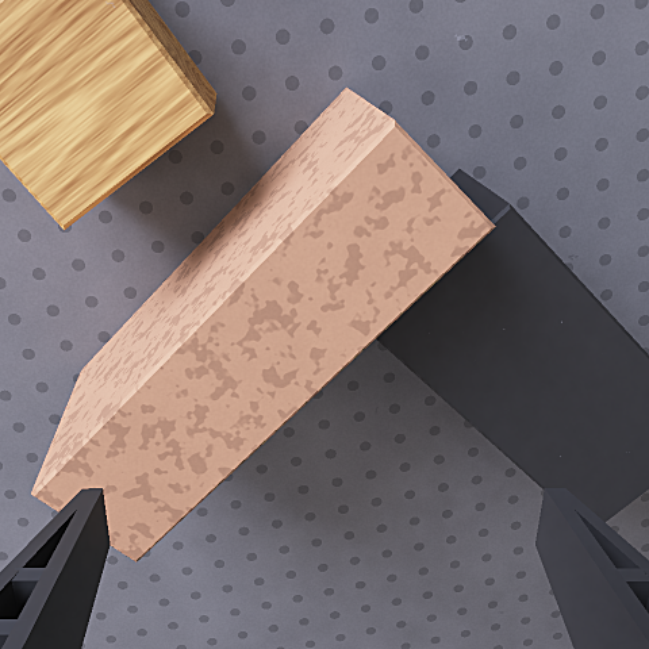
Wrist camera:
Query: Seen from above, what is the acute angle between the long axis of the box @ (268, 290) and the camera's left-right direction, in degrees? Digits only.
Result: 45
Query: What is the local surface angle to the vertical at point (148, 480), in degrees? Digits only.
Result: 90
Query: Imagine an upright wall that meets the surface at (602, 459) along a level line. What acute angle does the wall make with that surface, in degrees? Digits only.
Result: 90
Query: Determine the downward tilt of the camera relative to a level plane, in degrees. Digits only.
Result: 65
